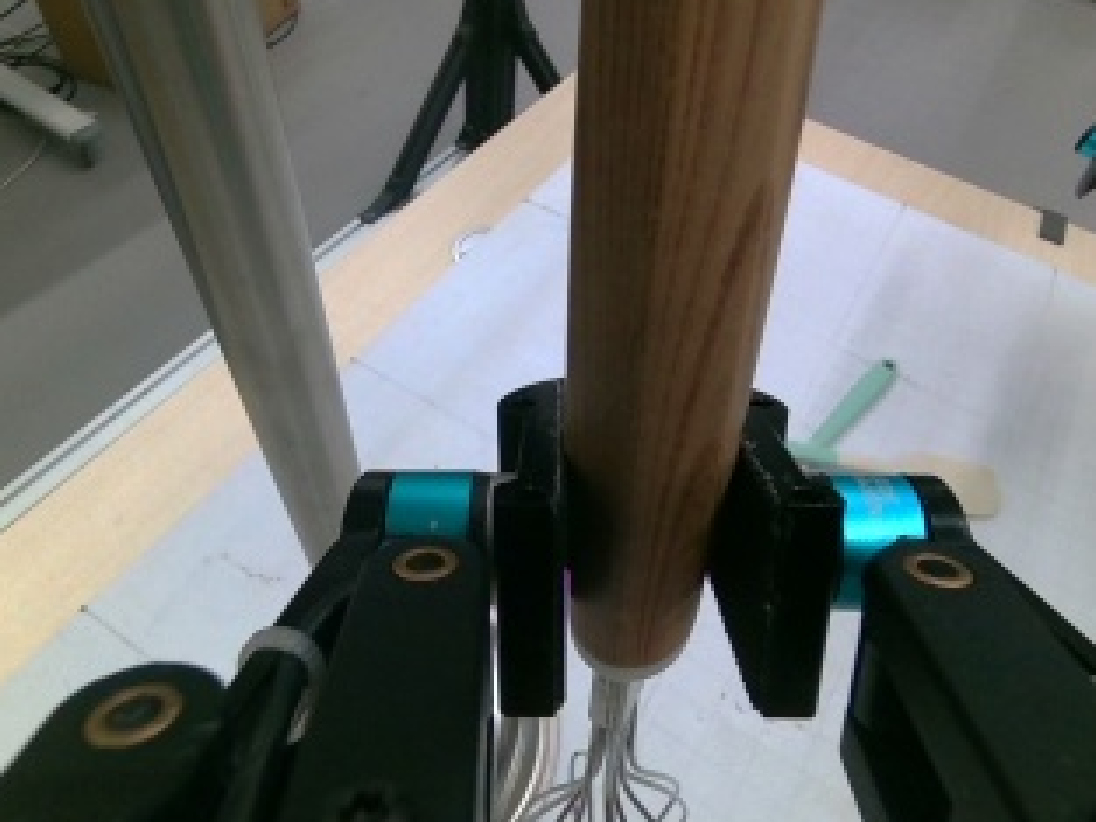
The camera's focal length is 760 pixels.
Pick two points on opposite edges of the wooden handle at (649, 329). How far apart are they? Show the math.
True size ≈ 1.9 cm
Edge pixels: (569, 325), (758, 335)
Size in the image = √((758 - 569)² + (335 - 325)²) = 189 px
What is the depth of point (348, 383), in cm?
46.9
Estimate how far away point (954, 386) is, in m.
0.516
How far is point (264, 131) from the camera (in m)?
0.102
